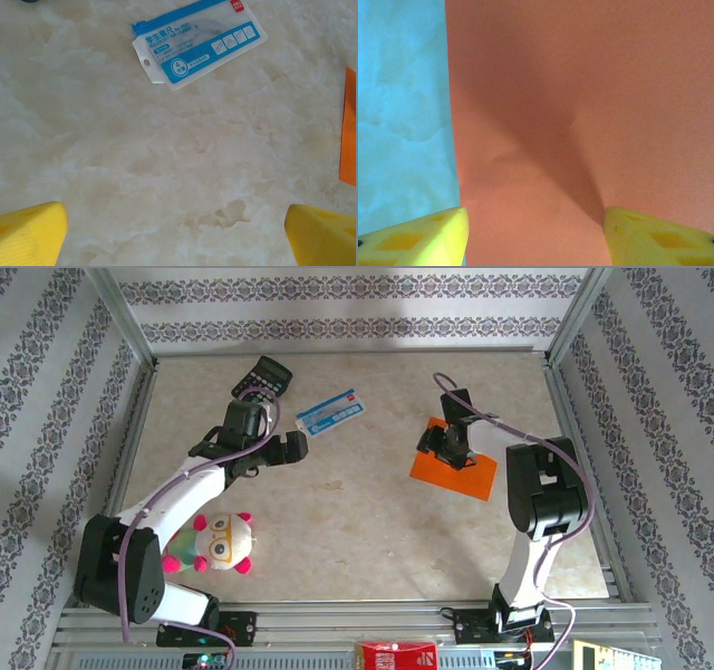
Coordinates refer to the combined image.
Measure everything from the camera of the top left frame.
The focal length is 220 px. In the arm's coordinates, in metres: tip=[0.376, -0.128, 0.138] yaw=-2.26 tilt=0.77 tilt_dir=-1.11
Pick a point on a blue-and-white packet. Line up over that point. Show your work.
Blue-and-white packet: pixel (197, 47)
Where the gripper would land: (126, 199)
Error right in the image ≈ 0.071 m
Error up in the image ≈ 0.173 m
Image right, in the arm's axes = (cos(yaw), sin(yaw)) = (cos(-2.26), sin(-2.26)) = (-0.636, -0.772)
Image up, in the arm's axes = (-sin(yaw), cos(yaw)) = (0.772, -0.636)
Move = error right * image right + error up * image up = 0.071 * (-0.636, -0.772) + 0.173 * (0.772, -0.636) = (0.088, -0.165) m
New position = tip + move = (0.376, -0.128) + (0.088, -0.165) = (0.464, -0.293) m
Distance to move = sqrt(0.088^2 + (-0.165)^2) = 0.187 m
Lined up before the move (within 0.02 m)? 0.187 >= 0.02, so no
